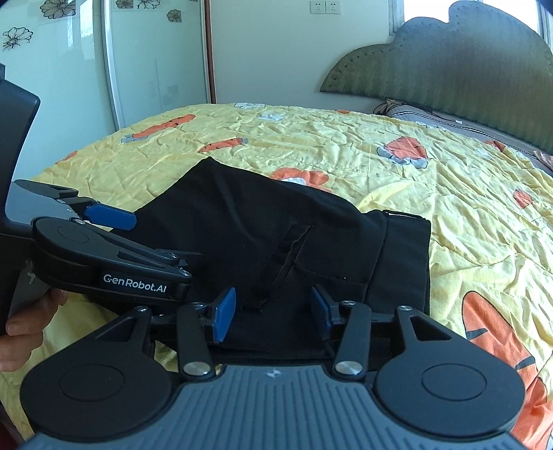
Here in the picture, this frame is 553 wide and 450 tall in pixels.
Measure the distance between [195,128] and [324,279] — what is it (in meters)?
0.527

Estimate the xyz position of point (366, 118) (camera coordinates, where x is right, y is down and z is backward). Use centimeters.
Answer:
(26.8, -32.2, -65.6)

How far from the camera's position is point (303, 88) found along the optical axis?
1.368m

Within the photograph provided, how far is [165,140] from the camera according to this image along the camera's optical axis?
503 millimetres

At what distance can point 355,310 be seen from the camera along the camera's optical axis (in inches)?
3.53

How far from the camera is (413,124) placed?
2.074 ft

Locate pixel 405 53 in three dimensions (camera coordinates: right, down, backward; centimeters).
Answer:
(70.7, -95.0, -100.4)

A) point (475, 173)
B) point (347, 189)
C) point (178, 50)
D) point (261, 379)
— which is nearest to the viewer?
point (261, 379)

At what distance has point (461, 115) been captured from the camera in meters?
1.065

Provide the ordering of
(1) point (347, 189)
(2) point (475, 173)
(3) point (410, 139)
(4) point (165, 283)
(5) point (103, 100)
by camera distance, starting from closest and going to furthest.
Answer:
(4) point (165, 283)
(1) point (347, 189)
(2) point (475, 173)
(3) point (410, 139)
(5) point (103, 100)

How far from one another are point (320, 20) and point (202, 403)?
1.629 metres

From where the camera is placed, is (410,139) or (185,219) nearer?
(185,219)

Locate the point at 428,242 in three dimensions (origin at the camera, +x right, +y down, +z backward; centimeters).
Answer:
(12.5, 0.9, -18.2)

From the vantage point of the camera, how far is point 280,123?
57.0 centimetres

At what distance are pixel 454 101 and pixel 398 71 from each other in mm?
364

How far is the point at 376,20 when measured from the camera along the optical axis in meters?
0.981

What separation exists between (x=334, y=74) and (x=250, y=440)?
154.4 centimetres

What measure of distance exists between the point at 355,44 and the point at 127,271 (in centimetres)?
154.2

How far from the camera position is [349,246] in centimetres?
18.4

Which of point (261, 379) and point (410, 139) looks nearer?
point (261, 379)

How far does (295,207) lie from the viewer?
231mm

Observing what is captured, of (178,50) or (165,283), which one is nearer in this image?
(165,283)

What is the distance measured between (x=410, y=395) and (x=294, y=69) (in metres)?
1.616
